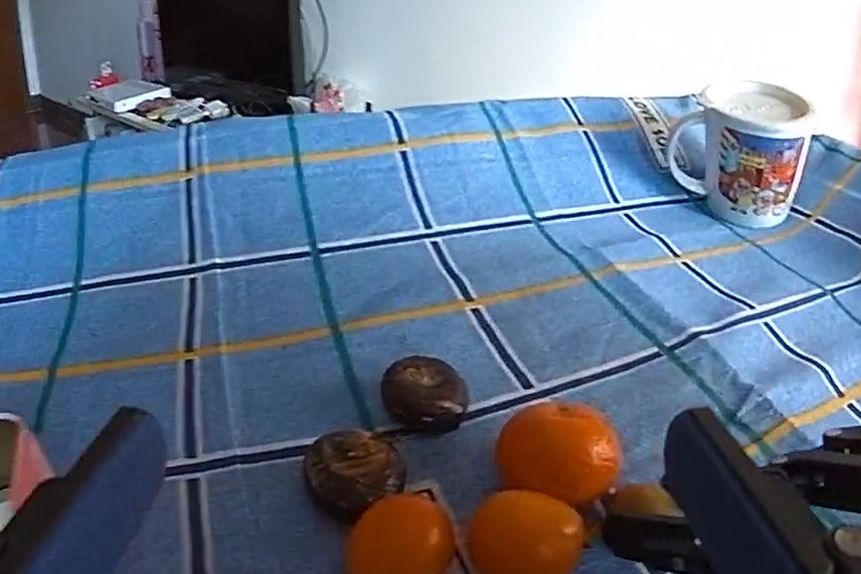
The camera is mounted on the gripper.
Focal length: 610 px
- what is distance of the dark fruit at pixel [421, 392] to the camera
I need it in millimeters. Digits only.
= 248
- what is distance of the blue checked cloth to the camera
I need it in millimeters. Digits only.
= 358
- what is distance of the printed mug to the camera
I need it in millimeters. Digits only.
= 383
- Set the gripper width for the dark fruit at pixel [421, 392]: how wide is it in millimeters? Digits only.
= 37
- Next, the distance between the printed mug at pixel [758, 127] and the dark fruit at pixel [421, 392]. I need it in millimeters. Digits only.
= 316
